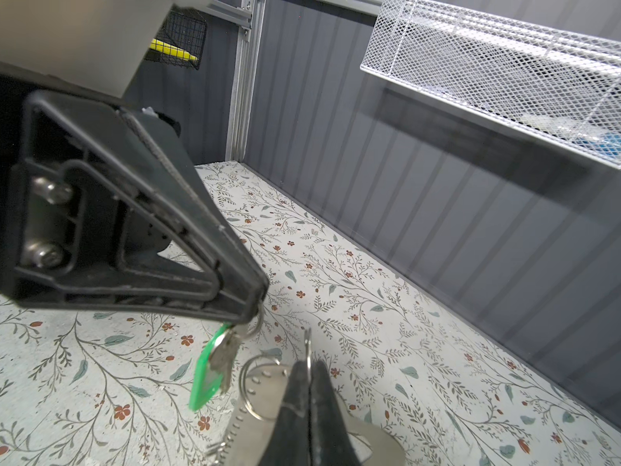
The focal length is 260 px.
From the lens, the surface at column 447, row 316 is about 561mm away.
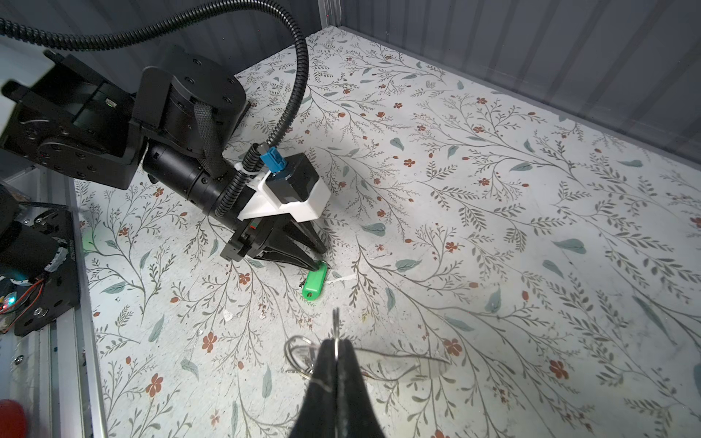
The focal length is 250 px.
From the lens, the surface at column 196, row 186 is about 242mm away.
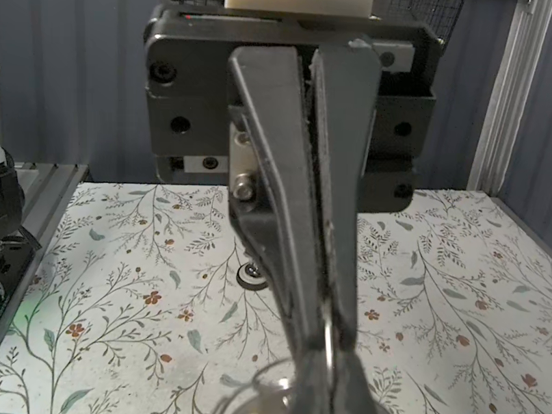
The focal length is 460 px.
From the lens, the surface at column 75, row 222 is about 658mm away.
